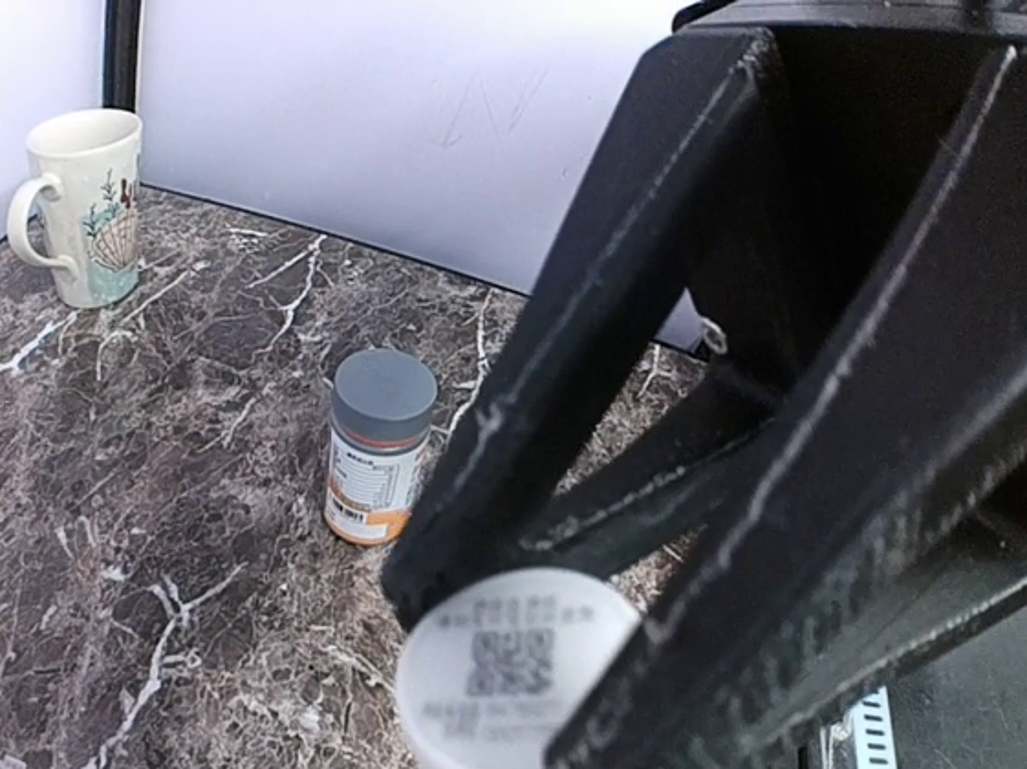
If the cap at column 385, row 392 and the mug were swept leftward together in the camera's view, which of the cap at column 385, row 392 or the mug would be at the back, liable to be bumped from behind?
the cap
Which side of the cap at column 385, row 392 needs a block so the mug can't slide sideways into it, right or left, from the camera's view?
left
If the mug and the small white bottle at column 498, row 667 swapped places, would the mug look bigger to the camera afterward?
yes
